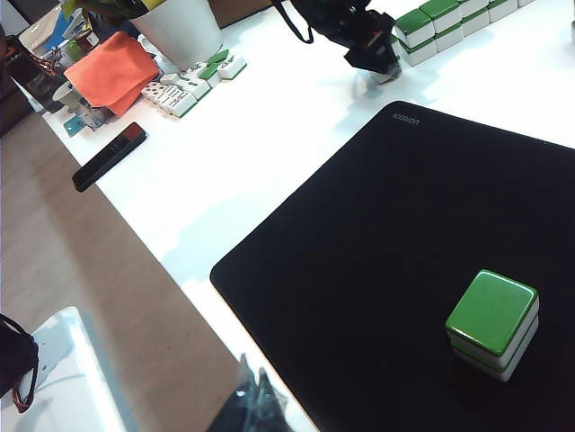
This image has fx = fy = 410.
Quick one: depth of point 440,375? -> About 26.1 cm.
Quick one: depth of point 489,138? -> About 36.7 cm.
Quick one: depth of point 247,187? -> About 49.7 cm.
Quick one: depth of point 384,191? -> About 38.4 cm.
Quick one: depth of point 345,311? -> About 32.2 cm.
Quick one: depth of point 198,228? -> About 49.0 cm.
